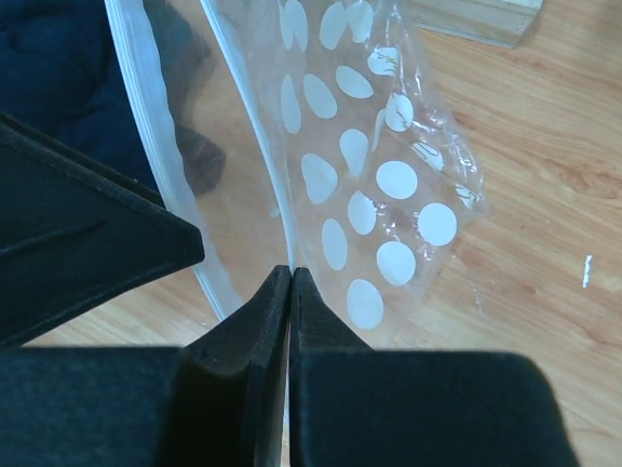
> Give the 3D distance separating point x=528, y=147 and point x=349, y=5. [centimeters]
approx. 19.1 cm
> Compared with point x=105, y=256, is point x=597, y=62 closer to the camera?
no
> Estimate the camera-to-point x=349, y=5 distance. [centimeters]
approx. 34.4 cm
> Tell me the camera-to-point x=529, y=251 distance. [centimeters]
approx. 33.5 cm
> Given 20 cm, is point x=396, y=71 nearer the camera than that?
no
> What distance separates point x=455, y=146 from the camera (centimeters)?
approx. 35.0 cm
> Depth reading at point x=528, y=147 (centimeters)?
approx. 34.9 cm
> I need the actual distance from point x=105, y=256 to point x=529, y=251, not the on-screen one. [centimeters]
approx. 31.7 cm
